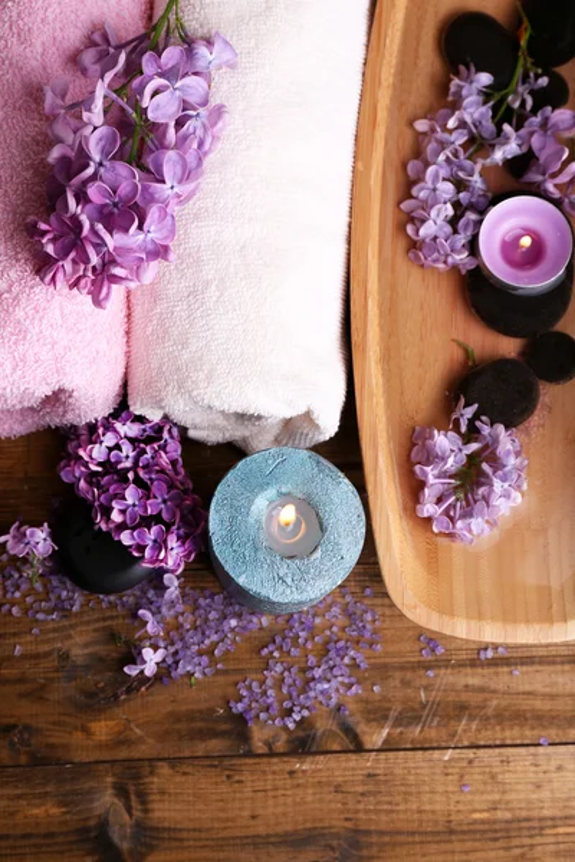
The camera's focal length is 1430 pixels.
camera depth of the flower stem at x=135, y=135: 22.4 inches
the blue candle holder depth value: 25.6 inches
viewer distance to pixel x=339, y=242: 25.3 inches
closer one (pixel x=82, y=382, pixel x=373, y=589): pixel x=82, y=382
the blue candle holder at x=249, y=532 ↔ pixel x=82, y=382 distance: 4.1 inches
